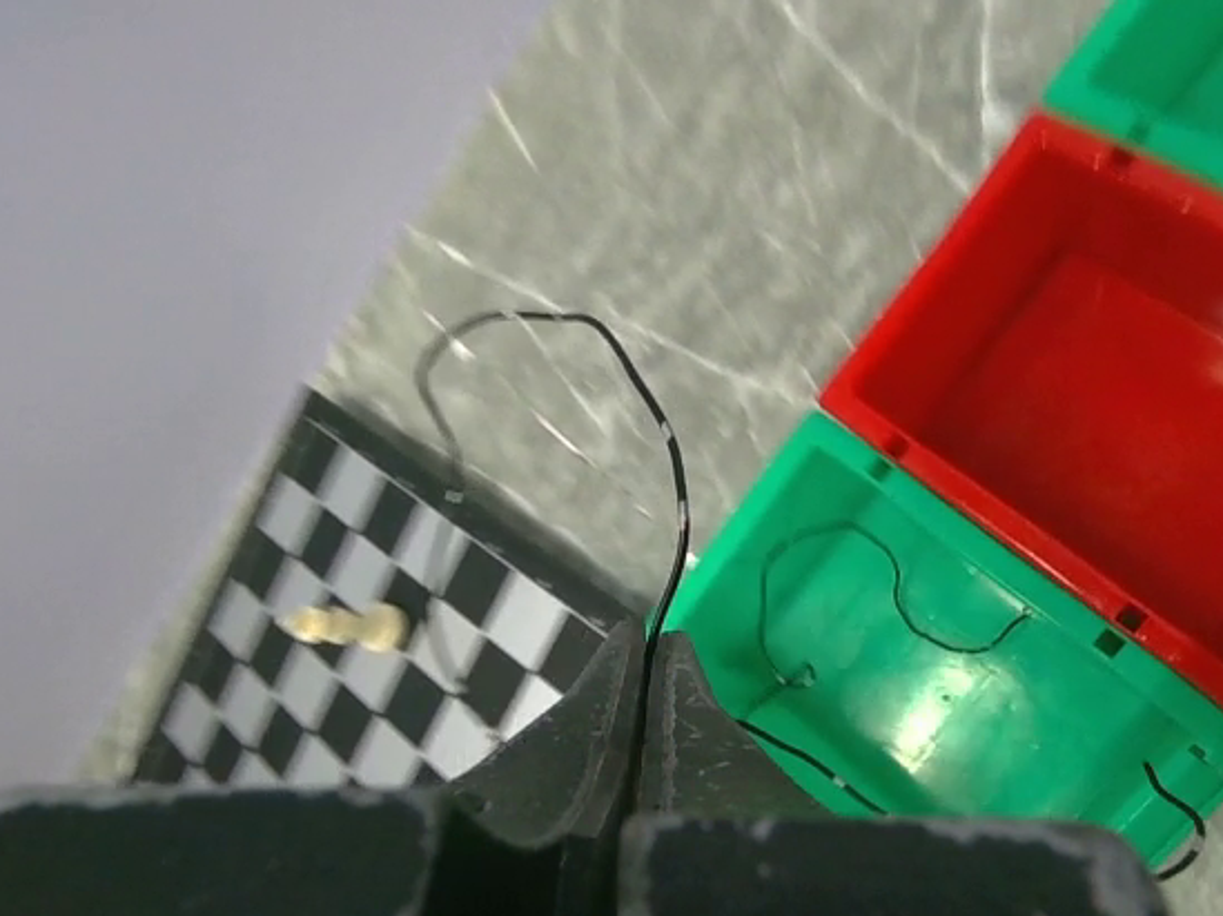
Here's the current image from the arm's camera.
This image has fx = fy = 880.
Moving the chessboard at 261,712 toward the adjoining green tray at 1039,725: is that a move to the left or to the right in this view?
Right.
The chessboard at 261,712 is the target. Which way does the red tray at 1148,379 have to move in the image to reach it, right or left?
Left.
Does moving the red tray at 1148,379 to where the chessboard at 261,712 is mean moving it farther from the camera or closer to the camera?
Farther.
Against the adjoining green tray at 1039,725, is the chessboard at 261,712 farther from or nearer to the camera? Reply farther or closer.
Farther.
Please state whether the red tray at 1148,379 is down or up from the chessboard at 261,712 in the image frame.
Up.
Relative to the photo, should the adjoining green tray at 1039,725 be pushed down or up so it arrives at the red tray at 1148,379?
Up.
